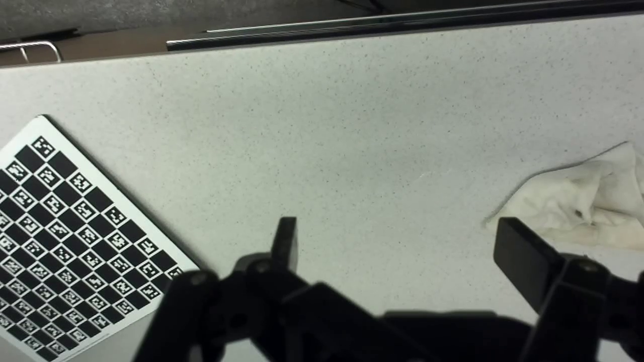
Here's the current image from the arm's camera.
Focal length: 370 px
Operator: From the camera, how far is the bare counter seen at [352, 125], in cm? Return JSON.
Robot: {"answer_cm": 44.6}
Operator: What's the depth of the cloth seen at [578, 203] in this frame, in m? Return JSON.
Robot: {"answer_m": 0.419}
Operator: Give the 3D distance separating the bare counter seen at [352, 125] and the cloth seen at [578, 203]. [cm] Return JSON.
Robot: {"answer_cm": 27.2}
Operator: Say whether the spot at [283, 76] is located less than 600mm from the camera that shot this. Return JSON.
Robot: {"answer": true}
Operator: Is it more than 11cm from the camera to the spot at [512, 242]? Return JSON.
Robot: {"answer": true}
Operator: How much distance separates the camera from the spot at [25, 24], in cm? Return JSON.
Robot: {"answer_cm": 117.2}
